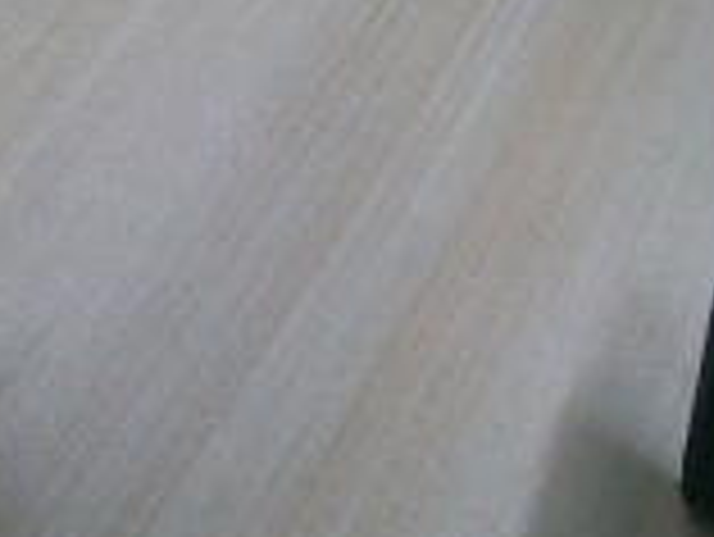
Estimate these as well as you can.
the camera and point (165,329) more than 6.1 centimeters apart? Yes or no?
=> Yes
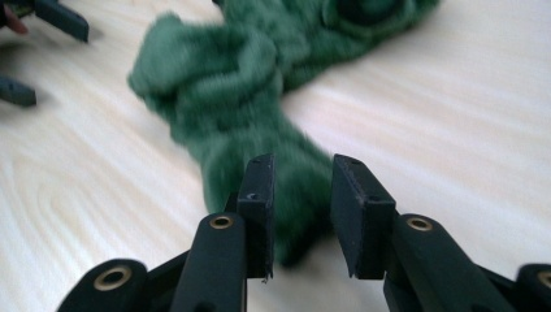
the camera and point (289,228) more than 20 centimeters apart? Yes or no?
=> No
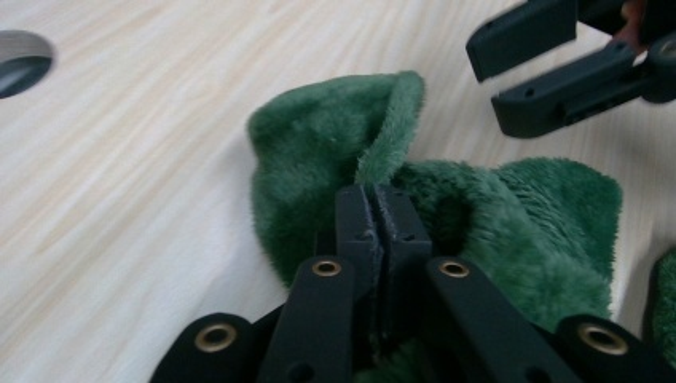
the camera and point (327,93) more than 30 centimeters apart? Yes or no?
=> No
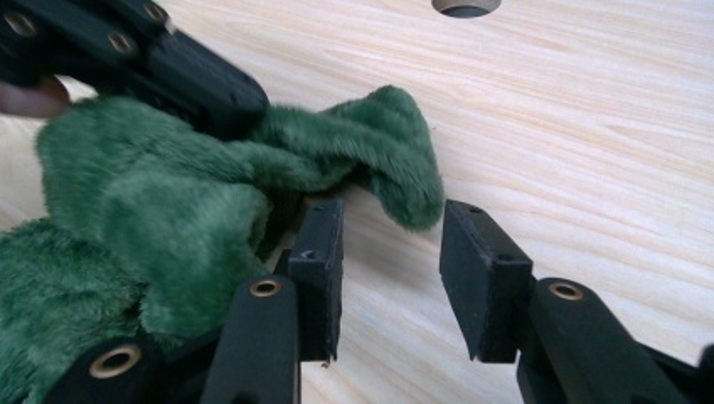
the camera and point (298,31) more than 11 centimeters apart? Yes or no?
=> Yes
